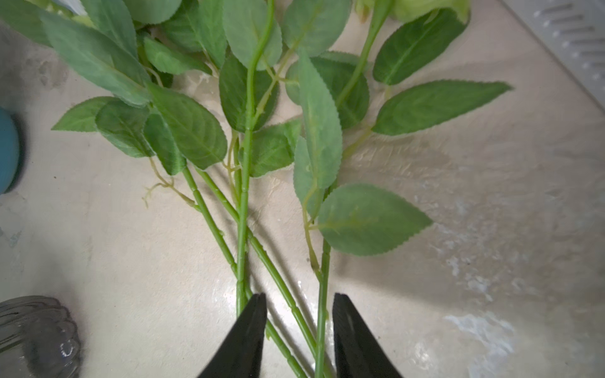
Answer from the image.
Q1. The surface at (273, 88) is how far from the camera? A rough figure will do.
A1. Approximately 15 cm.

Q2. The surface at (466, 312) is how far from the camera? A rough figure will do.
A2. Approximately 12 cm.

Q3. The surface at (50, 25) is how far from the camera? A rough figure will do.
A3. Approximately 11 cm.

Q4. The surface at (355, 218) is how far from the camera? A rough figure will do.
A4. Approximately 10 cm.

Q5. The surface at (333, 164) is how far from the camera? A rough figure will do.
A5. Approximately 10 cm.

